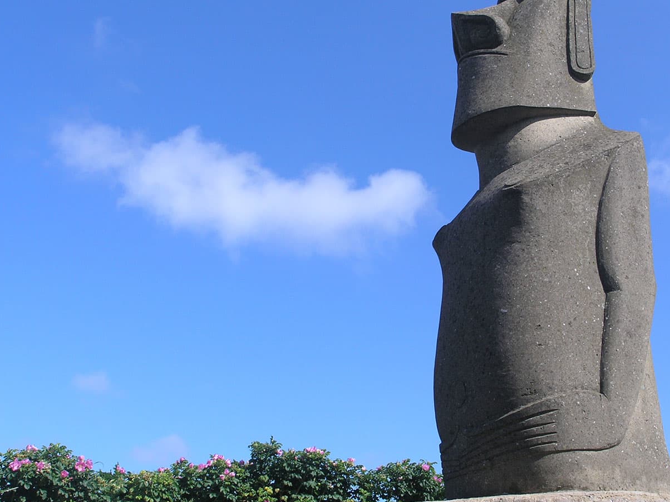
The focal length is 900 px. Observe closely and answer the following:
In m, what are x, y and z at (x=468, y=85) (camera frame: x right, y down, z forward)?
(0.91, -1.13, 6.10)

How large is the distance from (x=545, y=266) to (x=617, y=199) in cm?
68

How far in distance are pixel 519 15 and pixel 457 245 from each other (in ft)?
5.59

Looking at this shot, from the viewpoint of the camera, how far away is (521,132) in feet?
19.3

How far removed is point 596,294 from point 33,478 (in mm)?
6700

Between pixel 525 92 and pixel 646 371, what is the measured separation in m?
1.96

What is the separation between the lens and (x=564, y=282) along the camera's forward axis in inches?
206

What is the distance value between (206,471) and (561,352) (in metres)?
6.46

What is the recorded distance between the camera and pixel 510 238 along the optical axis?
5.38m

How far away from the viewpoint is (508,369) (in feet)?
16.8

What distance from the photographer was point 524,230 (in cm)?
534

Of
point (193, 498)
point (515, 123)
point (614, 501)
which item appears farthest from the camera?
point (193, 498)

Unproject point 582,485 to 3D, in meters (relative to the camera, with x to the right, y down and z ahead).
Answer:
(1.35, 1.28, 4.83)

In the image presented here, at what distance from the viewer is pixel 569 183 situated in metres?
5.38

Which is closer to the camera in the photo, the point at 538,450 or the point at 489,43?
the point at 538,450

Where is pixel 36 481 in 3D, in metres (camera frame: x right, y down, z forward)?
(-3.08, 2.39, 9.57)

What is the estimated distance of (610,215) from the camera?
5400 mm

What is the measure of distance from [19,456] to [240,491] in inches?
95.6

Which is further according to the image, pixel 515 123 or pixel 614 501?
pixel 515 123

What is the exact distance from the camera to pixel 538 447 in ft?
16.2

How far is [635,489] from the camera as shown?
4.96m

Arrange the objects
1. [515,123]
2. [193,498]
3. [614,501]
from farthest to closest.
[193,498] → [515,123] → [614,501]

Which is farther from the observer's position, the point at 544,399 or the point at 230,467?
the point at 230,467
